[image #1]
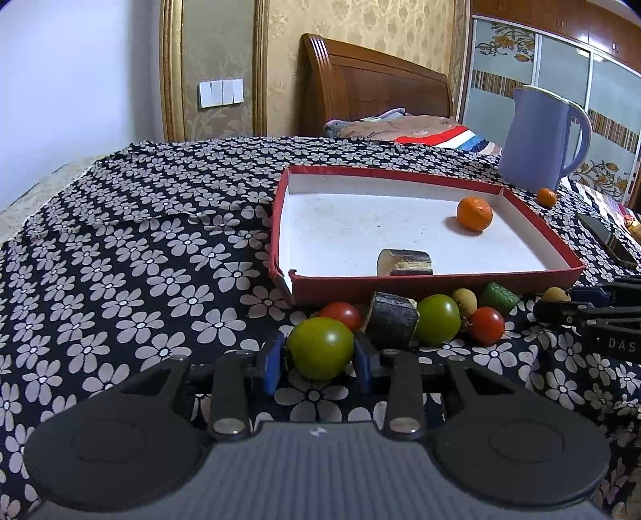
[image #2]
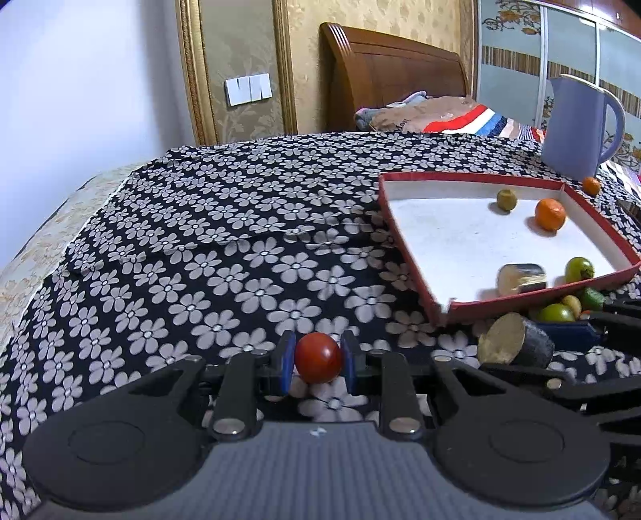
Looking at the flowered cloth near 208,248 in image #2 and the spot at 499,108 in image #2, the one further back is the spot at 499,108 in image #2.
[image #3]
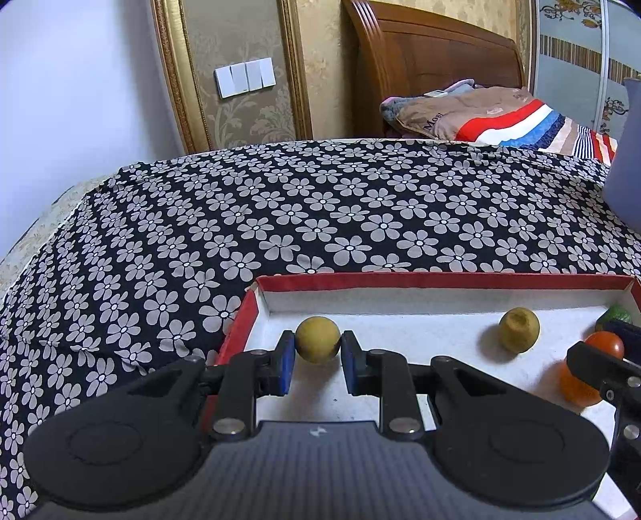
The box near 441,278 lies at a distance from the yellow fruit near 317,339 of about 3.4 inches.
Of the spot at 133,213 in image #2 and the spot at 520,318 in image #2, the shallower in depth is the spot at 520,318 in image #2.
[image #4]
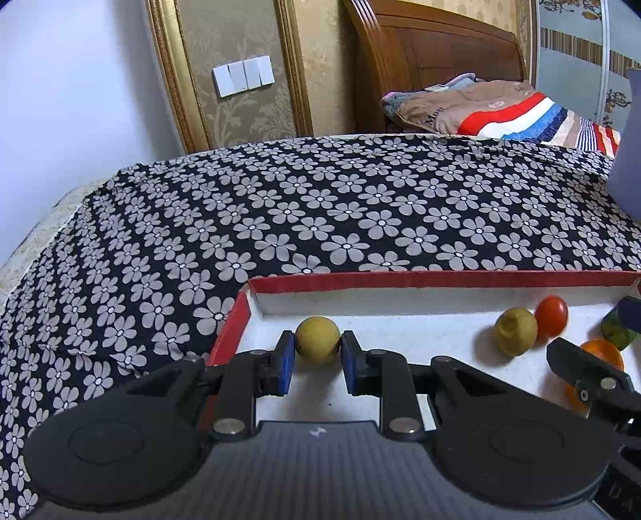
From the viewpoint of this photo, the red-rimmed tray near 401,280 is 6.7 inches away.
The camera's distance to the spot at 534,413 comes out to 2.0 inches.
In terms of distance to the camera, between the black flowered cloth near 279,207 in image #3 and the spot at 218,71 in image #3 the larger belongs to the spot at 218,71 in image #3.
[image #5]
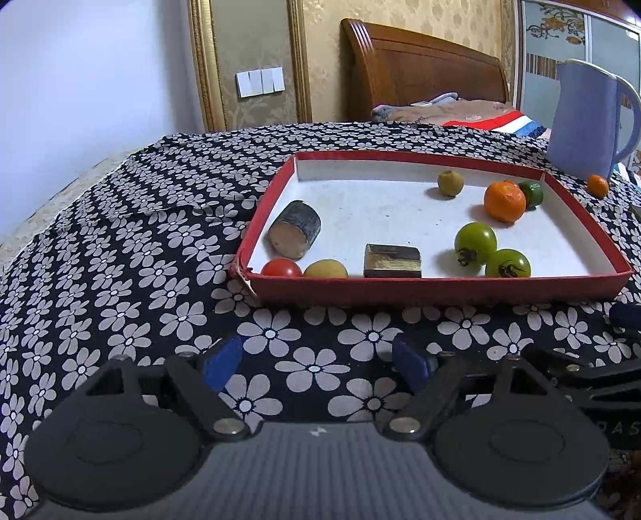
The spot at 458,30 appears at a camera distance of 53.7 inches.
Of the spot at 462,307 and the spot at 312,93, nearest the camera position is the spot at 462,307.
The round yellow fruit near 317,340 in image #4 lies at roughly 5.7 inches from the camera.
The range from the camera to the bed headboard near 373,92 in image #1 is 54.0 inches.
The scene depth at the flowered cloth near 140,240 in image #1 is 10.8 inches.
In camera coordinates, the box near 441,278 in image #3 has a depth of 6.8 inches.
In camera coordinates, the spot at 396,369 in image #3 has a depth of 3.4 inches.
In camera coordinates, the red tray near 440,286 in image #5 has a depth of 6.5 inches.
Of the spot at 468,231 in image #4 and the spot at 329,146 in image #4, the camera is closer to the spot at 468,231 in image #4.
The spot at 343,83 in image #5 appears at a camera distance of 43.4 inches.
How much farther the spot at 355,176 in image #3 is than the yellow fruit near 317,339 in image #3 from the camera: 8.3 inches.
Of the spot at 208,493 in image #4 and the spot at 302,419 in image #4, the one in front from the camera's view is the spot at 208,493 in image #4.
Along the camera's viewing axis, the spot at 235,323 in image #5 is 7.3 inches out.
